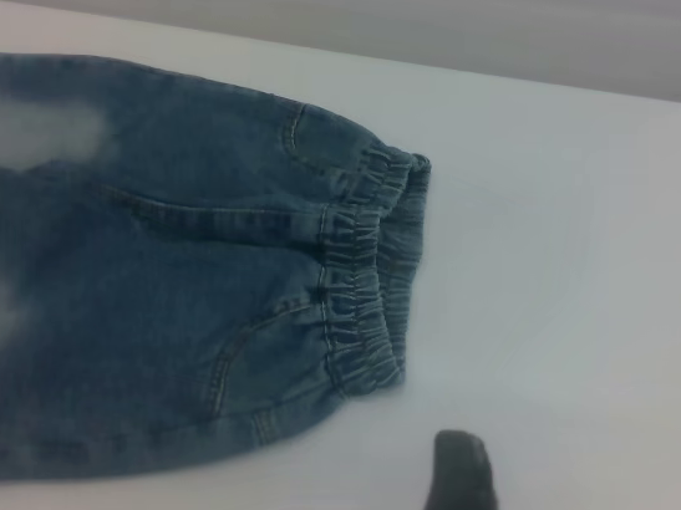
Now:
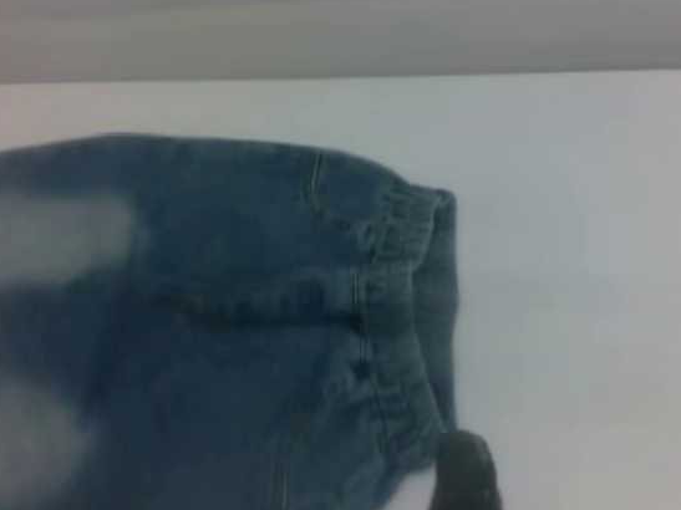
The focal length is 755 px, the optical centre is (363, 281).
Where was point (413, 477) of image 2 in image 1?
[356, 401]
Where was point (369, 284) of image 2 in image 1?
[337, 218]
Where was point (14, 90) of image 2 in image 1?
[2, 4]
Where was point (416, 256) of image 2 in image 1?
[386, 205]
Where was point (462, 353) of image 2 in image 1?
[418, 299]
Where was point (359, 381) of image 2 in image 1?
[312, 304]
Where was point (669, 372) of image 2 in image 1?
[615, 346]
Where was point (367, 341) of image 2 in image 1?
[327, 270]
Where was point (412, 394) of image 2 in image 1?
[365, 323]
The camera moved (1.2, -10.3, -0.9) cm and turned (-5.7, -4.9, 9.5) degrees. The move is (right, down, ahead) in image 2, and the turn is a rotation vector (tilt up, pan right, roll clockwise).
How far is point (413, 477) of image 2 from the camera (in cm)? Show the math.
In image 1: (356, 401)
Lens distortion: small
With the camera's turn undone = (356, 401) rotated by (5.7, 4.9, -9.5) degrees = (434, 320)
Disparity in y = 320 − 477 = -157 px
Pixels from centre = 320 − 281 = 39 px
Depth = (focal length × move down − pixels from centre × move ahead) ÷ disparity = (755 × (-10.3) − 39 × (-0.9)) ÷ (-157) = (-7776.5 − (-35.1)) ÷ (-157) = -7741.4 ÷ (-157) = 49.3 cm
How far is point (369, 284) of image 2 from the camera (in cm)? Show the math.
In image 1: (337, 218)
Lens distortion: small
With the camera's turn undone = (337, 218) rotated by (5.7, 4.9, -9.5) degrees = (385, 142)
Disparity in y = 142 − 284 = -142 px
Pixels from centre = 142 − 281 = -139 px
Depth = (focal length × move down − pixels from centre × move ahead) ÷ disparity = (755 × (-10.3) − (-139) × (-0.9)) ÷ (-142) = (-7776.5 − 125.1) ÷ (-142) = -7901.6 ÷ (-142) = 55.6 cm
